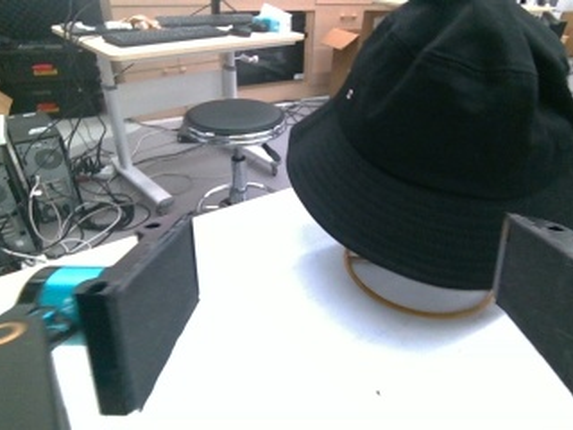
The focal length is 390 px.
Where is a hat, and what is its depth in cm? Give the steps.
Pixel: (450, 135)
Edge pixels: (316, 221), (568, 87)
Size in pixels = √((568 - 316)² + (221 - 87)²) = 285 px
Real size ≈ 20.4 cm
Depth = focal length · real size / size in pixels = 390 · 20.4 / 285 = 27.9 cm
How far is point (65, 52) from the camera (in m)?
2.17
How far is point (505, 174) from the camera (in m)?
0.27
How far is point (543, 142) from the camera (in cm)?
26.3
